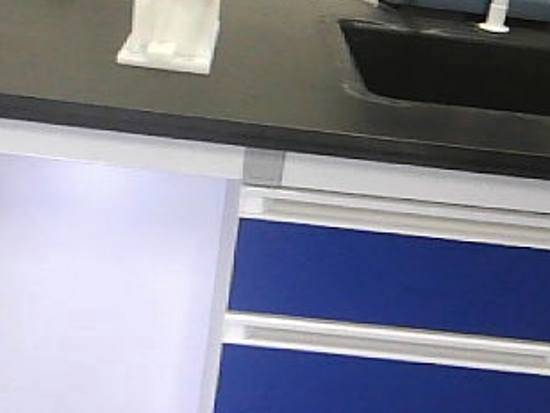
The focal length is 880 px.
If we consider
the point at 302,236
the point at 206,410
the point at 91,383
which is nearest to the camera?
the point at 302,236

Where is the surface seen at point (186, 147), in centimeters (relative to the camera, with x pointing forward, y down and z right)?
(84.1, -5.5, -8.4)

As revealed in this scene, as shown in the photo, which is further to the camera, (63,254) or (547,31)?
(547,31)

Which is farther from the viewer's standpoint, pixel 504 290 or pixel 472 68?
pixel 472 68

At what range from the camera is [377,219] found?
2.920 feet

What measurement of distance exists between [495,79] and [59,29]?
66.6 centimetres

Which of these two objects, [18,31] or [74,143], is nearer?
[74,143]

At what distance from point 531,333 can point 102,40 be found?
1.897 ft

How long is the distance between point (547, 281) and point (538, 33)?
2.021ft

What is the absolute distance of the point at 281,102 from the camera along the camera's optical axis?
904mm

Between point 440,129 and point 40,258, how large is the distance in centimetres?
65.1

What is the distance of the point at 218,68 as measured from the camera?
98.8 centimetres

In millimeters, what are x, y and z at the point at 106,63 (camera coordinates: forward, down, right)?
(949, -151, -179)

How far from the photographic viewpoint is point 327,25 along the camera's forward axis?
1.279 meters

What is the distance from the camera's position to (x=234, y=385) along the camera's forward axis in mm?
951

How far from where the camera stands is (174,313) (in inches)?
51.58

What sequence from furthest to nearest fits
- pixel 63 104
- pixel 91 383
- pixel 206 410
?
pixel 91 383
pixel 206 410
pixel 63 104

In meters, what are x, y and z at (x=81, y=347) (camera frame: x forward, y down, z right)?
(1.329, 0.215, -0.295)

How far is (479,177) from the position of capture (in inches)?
34.11

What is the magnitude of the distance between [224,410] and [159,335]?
1.253 feet

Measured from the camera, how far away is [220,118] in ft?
2.726

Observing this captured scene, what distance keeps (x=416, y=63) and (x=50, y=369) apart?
2.376ft

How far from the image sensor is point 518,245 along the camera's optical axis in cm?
90.8
